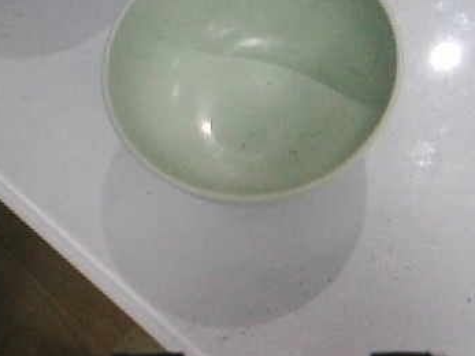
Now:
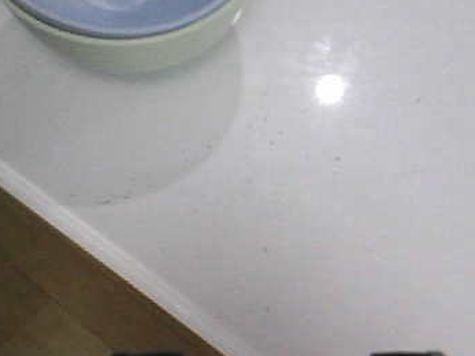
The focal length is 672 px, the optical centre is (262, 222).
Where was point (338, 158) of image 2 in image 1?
[466, 299]
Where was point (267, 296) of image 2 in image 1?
out of view
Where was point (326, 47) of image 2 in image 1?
[457, 168]
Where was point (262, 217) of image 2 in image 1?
out of view
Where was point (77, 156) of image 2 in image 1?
[198, 285]
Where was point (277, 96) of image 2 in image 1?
[402, 224]
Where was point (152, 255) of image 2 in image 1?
out of view
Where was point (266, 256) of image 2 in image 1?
out of view
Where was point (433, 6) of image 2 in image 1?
out of view
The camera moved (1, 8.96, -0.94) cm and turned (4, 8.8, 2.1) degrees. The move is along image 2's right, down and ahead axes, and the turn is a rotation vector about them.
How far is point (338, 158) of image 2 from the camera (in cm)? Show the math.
Same point in image 1: (466, 299)
Lens distortion: small
Corrected for the turn = (466, 299) rotated by (-4, -8.8, -2.1) degrees = (362, 338)
Shift in y = 338 - 158 = 180 px
Pixels from centre = 338 - 222 = 116 px
Depth = (focal length * move down - pixels from centre * move ahead) / shift = (672 * 8.96 - 116 * (-0.94)) / 180 = (6021.12 - (-109.04)) / 180 = 6130.16 / 180 = 34.1 cm
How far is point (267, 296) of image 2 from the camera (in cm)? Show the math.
Same point in image 1: out of view, so can't triangulate
Depth ~ 31.3 cm
